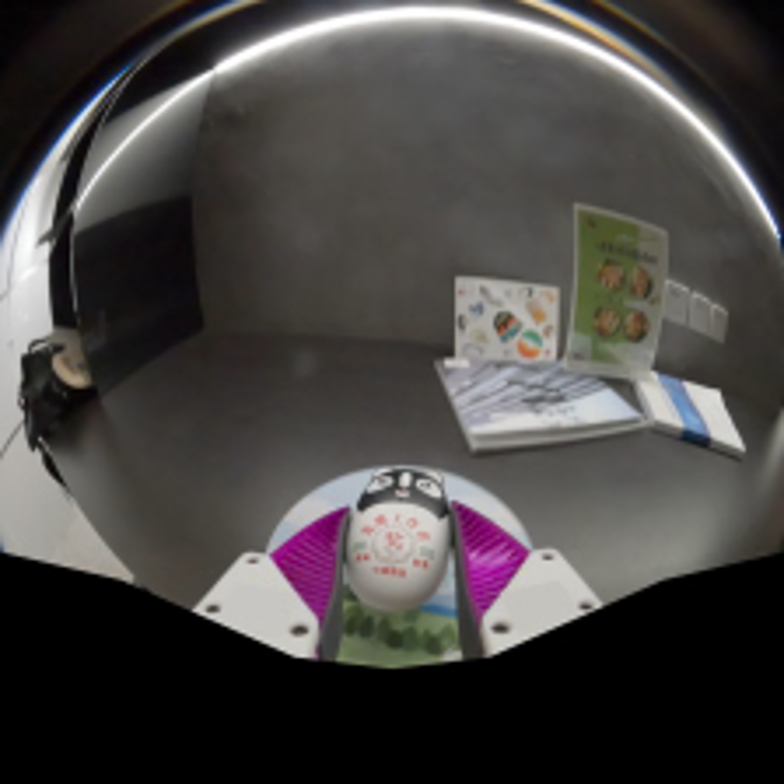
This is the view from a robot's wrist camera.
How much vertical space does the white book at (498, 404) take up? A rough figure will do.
2 centimetres

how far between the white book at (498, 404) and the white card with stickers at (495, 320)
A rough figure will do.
20 centimetres

